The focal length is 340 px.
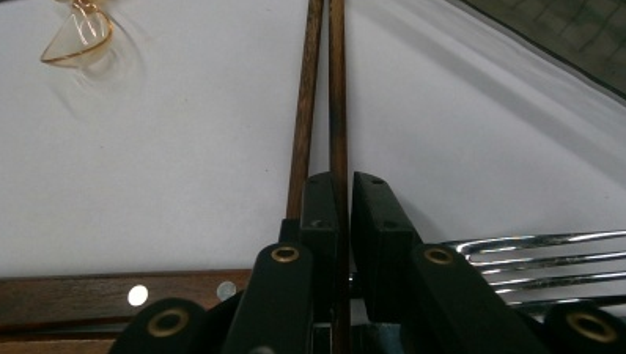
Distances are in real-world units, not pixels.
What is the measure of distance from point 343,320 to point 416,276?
0.095 ft

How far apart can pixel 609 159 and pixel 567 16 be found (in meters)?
0.052

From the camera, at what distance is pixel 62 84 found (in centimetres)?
14.2

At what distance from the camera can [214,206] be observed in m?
0.120

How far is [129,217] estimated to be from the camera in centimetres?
11.9

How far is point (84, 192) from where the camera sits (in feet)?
0.405

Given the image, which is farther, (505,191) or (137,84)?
(137,84)

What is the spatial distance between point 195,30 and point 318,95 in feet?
0.211

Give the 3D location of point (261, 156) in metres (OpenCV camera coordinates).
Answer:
(-0.019, -0.008, 0.126)

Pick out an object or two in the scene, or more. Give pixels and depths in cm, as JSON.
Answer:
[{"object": "fork", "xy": [541, 258], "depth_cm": 10.8}]

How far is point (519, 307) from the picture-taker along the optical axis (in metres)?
0.104

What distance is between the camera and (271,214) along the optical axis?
118 mm

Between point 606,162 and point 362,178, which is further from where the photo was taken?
point 606,162

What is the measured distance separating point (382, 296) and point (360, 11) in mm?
123

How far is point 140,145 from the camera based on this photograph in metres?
0.130

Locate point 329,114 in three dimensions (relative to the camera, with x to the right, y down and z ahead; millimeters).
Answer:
(6, -24, 132)

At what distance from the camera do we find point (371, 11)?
5.86 inches
